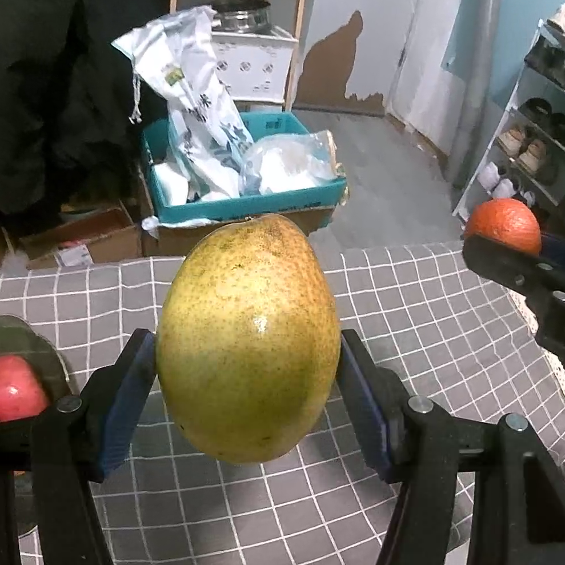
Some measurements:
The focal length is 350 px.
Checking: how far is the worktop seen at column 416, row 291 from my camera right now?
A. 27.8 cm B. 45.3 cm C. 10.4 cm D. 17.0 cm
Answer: B.
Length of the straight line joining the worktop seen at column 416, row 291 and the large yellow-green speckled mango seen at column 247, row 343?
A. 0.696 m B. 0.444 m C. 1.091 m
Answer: B.
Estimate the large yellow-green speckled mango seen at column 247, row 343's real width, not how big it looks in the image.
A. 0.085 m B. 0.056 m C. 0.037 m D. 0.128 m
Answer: B.
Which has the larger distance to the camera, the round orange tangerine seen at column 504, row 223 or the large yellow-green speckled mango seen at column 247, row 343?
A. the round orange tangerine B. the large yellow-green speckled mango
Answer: A.
